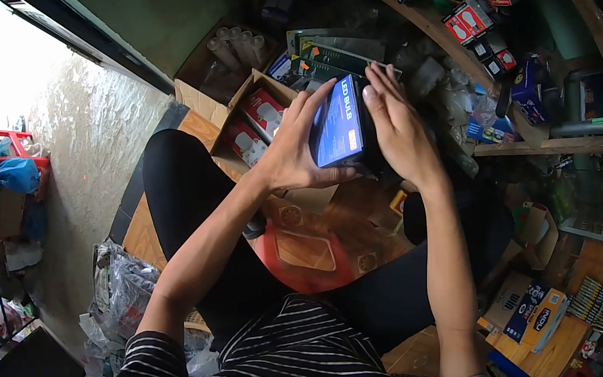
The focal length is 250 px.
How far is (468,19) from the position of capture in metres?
0.323

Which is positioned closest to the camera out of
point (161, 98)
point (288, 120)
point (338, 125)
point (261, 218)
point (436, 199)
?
point (436, 199)

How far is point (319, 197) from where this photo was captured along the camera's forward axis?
716mm

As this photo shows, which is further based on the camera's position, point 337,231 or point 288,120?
point 337,231

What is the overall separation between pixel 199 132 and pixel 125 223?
546 millimetres

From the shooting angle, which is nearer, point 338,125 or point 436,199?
point 436,199

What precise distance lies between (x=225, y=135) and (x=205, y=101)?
178 millimetres

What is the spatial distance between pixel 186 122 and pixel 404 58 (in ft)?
2.771

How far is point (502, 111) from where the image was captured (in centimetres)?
40.8

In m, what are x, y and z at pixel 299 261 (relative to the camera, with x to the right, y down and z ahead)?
(-0.011, 0.299, 0.971)

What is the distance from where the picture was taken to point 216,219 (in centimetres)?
32.1

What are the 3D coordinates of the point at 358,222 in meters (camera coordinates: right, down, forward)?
(0.234, 0.141, 0.985)

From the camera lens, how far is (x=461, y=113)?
0.719 metres

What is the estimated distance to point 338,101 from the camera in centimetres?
29.0

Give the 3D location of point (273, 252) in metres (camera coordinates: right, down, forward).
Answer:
(-0.076, 0.170, 0.639)

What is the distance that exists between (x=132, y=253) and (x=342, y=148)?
3.560 ft

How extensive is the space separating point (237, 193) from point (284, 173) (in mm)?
71

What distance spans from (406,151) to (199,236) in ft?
0.929

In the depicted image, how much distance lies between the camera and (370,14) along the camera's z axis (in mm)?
526

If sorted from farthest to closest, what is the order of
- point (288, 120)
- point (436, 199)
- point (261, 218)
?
point (261, 218) → point (288, 120) → point (436, 199)

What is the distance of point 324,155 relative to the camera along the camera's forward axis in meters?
0.308

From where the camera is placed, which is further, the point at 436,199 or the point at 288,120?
the point at 288,120

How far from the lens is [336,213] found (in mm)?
991
